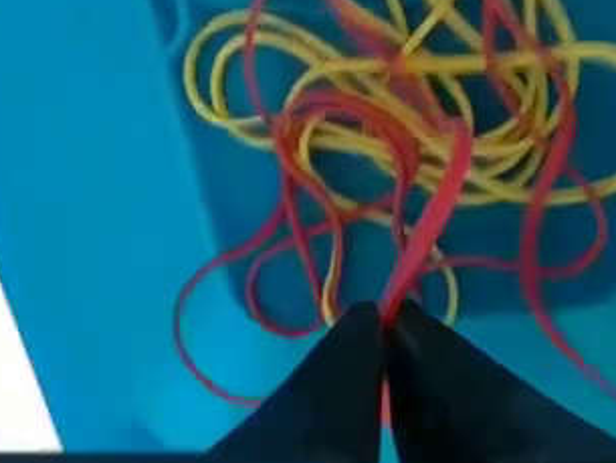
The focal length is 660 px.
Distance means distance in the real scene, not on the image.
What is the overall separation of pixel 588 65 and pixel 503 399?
0.09 m

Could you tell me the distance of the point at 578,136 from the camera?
142 millimetres

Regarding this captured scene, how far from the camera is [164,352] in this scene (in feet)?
0.66

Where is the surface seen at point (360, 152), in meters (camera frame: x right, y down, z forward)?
(0.012, -0.019, 0.154)

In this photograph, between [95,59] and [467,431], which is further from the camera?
[95,59]

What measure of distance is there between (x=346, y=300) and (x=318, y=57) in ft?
0.21

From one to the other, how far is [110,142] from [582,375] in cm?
13.9

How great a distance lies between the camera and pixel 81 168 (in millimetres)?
185

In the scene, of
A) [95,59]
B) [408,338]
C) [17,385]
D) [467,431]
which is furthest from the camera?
[17,385]

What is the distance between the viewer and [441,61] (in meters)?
0.14

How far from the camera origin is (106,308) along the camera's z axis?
20.1cm

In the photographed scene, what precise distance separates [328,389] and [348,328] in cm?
2.0

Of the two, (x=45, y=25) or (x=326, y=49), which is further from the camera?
(x=45, y=25)

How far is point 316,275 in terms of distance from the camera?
173 millimetres

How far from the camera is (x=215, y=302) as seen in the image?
18.8 centimetres

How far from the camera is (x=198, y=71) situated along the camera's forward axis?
0.531 ft

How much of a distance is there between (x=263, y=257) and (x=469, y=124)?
0.07 meters

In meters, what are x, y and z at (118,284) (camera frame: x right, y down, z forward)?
(-0.056, 0.015, 0.196)

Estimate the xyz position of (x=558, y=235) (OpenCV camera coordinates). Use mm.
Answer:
(59, 1, 153)

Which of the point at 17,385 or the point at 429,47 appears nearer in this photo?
the point at 429,47

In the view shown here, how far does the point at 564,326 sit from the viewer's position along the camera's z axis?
162mm

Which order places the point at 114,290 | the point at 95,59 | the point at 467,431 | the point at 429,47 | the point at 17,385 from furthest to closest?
the point at 17,385 → the point at 114,290 → the point at 95,59 → the point at 429,47 → the point at 467,431

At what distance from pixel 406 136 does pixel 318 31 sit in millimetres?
31
